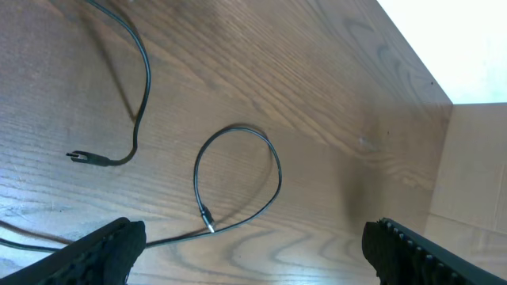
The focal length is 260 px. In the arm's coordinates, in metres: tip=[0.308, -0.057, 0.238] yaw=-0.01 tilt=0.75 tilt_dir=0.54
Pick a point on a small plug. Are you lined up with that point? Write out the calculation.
Small plug: at (80, 157)
Spot straight below the gripper: (117, 155)
Offset right in the picture: about -0.035 m
Offset up in the picture: about 0.002 m
Picture right, in the arm's axes = (cos(yaw), sin(yaw)) = (cos(-0.01), sin(-0.01)) = (1.000, -0.010)
Picture up, in the arm's axes = (-sin(yaw), cos(yaw)) = (0.010, 1.000)
Move = offset right * picture right + offset up * picture up = -0.035 * (1.000, -0.010) + 0.002 * (0.010, 1.000) = (-0.035, 0.002) m
Goal = tip + move = (0.308, -0.057) + (-0.035, 0.002) = (0.273, -0.055) m
Distance to move = sqrt((-0.035)^2 + 0.002^2) = 0.035 m
Lined up (within 0.02 m)? 0.035 >= 0.02, so no
